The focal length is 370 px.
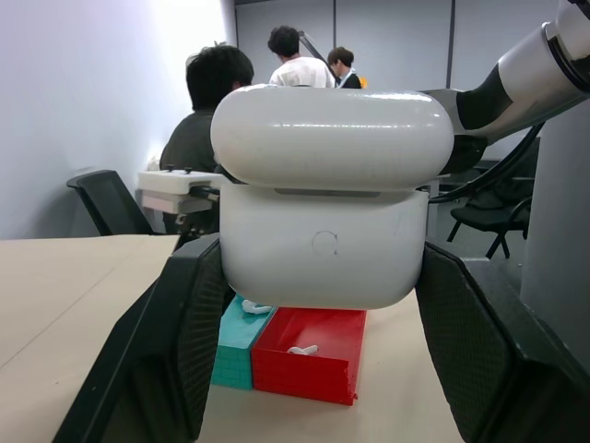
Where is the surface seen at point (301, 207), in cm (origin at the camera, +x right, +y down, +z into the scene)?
(0.2, -0.4, 8.5)

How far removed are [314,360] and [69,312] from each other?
0.334m

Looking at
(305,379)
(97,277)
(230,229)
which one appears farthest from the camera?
(97,277)

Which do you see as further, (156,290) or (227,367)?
(227,367)

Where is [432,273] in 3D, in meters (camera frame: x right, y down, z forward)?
(0.033, 0.012, 0.086)

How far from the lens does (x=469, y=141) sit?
12.92 inches

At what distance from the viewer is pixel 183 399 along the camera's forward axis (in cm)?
6.4

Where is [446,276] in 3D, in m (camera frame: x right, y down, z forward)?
(0.033, 0.012, 0.079)

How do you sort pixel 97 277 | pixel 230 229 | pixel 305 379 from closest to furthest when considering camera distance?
1. pixel 230 229
2. pixel 305 379
3. pixel 97 277

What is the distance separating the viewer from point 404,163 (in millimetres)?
76

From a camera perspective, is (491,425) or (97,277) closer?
(491,425)

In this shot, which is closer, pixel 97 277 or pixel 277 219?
pixel 277 219

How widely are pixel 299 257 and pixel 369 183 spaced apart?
24 mm

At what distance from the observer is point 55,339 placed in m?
0.385

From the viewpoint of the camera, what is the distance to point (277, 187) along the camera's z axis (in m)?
0.083

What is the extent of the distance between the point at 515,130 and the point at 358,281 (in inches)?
12.06

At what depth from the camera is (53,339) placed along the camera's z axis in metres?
0.385

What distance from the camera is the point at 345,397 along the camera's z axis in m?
0.274

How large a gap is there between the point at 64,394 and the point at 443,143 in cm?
35.6

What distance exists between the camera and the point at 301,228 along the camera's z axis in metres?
0.085

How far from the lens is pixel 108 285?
0.512 metres

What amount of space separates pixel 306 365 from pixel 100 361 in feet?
0.772
